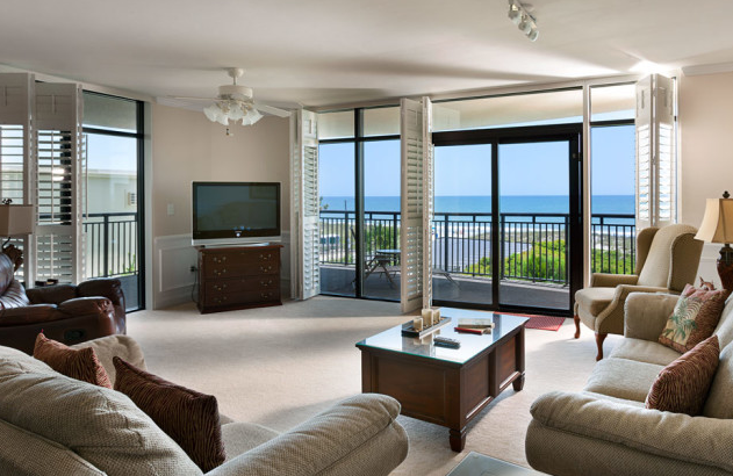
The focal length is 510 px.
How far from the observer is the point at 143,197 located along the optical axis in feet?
19.3

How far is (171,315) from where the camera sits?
5599mm

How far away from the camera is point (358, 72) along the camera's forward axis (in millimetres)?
4715

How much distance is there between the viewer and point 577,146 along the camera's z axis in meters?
5.07

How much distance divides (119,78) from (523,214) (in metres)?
4.37

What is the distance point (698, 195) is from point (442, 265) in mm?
2937

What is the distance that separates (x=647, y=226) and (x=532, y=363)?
1827 millimetres

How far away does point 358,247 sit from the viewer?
21.0ft

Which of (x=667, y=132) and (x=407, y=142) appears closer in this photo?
(x=667, y=132)

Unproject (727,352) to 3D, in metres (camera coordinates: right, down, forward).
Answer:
(1.25, 0.40, 1.74)

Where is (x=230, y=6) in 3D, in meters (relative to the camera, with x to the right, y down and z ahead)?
(-0.82, -1.41, 3.12)

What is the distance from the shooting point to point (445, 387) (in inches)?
100

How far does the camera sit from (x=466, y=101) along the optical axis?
5615 millimetres

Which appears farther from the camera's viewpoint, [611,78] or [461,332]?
[611,78]

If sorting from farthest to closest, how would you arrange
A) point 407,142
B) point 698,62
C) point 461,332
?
point 407,142
point 698,62
point 461,332

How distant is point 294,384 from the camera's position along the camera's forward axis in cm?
341

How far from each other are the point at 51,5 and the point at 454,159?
3942 millimetres

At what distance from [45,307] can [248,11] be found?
2.17 metres

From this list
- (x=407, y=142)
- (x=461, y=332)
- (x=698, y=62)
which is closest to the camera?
(x=461, y=332)

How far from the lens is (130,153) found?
18.9 feet

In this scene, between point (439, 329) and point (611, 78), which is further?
point (611, 78)

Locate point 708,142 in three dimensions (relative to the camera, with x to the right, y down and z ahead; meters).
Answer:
(3.05, -0.86, 4.45)

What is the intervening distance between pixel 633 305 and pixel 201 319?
13.3 feet
